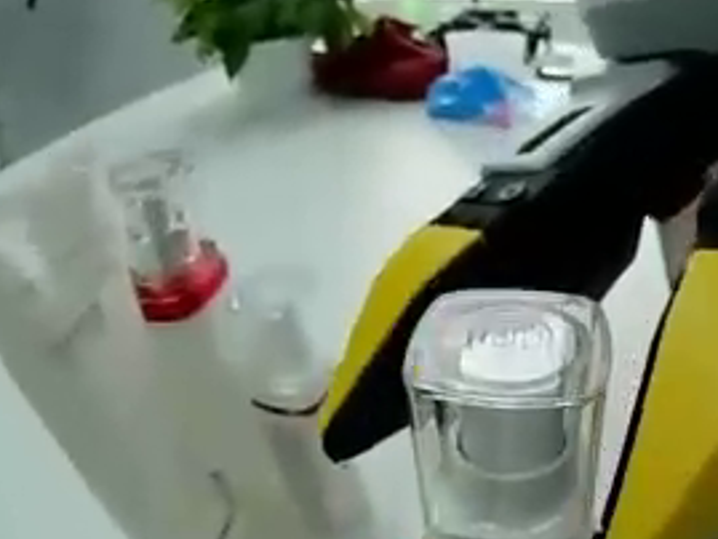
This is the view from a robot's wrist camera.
delta depth pixel (380,257) vs pixel (471,246)?
34.3 cm
How much distance separates the camera from pixel (262,198)?
59.9 cm
Is pixel (81,465) more remote from the camera than pixel (423,348)? Write 1 for yes and 0 for no.
1
Need depth of pixel (297,444) from the camera.
20.2 cm
How far into the scene is pixel (62,332), counting from the camera?
13.6 cm
need distance pixel (471,246) to pixel (262,198)
50.8 cm
